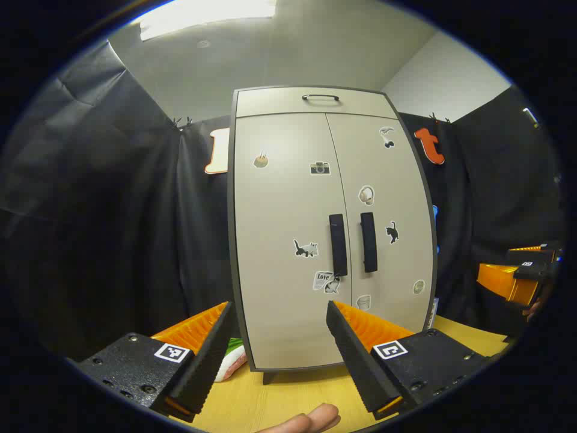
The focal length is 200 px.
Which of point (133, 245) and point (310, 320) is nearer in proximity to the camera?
point (310, 320)

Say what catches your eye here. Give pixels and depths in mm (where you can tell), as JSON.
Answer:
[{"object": "yellow wooden table", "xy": [285, 403]}, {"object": "beige double-door shoe cabinet", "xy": [315, 198], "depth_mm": 400}]

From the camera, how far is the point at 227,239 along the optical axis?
759 millimetres

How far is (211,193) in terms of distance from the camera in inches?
30.87

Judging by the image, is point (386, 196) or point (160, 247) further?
point (160, 247)

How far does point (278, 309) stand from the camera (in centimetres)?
36.3

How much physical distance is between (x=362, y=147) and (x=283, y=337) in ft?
1.79

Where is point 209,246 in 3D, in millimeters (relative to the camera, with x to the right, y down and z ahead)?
(-333, 143, 754)

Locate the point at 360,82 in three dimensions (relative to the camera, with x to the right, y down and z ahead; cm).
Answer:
(90.0, -182.8, 163.9)

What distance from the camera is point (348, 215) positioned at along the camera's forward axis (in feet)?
1.30

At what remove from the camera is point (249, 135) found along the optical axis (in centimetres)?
42.2

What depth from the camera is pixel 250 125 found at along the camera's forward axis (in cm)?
42.8

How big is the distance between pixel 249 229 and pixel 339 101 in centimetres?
48.4

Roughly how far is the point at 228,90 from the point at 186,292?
2.25 meters

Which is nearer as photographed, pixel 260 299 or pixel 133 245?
pixel 260 299

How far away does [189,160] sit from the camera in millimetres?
813

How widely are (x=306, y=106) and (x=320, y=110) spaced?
40 mm

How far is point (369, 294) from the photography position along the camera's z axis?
0.37 metres
